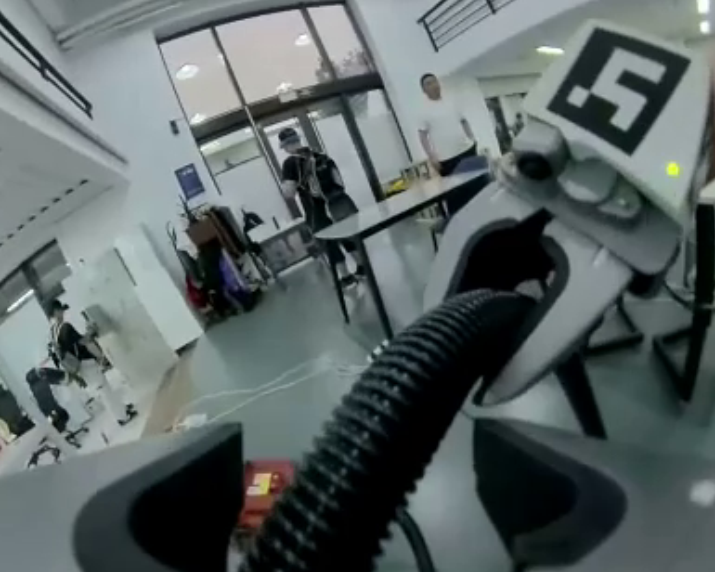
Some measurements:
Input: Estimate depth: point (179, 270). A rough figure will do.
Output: 3.6 m.
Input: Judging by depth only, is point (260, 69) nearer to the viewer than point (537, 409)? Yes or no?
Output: No.
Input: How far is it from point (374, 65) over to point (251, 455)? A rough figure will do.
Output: 6.1 m.
